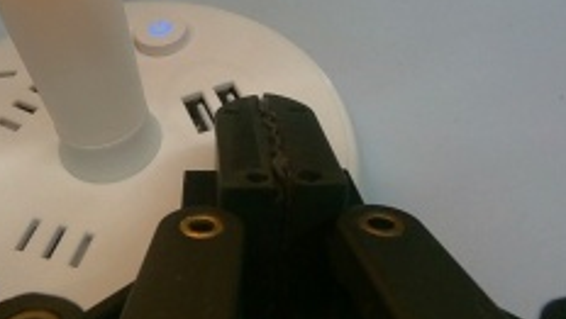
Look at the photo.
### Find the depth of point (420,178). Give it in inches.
Roughly 6.2 inches.

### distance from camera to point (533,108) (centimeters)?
17.6 centimeters from the camera.

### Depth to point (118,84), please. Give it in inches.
The camera is 4.1 inches from point (118,84).

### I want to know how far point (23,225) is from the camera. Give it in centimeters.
11.0 centimeters, roughly.

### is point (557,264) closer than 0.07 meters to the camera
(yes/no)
no

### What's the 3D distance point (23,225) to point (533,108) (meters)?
My estimate is 0.152 meters.

